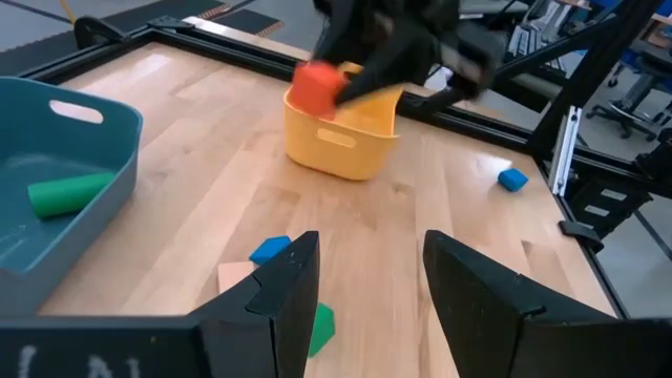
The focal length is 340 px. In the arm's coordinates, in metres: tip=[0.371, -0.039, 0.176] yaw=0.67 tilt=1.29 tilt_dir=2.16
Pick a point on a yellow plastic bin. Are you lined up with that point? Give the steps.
Yellow plastic bin: at (341, 133)
Going straight down, the gripper lands: below the image
Gap right in the image ≈ 0.018 m
Gap up in the image ≈ 0.265 m
Image right, in the arm's axes = (cos(yaw), sin(yaw)) = (cos(0.67), sin(0.67)) = (0.784, 0.621)
Image up, in the arm's axes = (-sin(yaw), cos(yaw)) = (-0.621, 0.784)
Move = gap right × image right + gap up × image up = 0.018 × (0.784, 0.621) + 0.265 × (-0.621, 0.784) = (-0.150, 0.219) m
Target = tip + move = (0.371, -0.039) + (-0.150, 0.219) = (0.221, 0.180) m
Length of the move = √((-0.150)² + 0.219²) = 0.265 m
Lined up (within 0.02 m)? 0.265 ≥ 0.02, so no
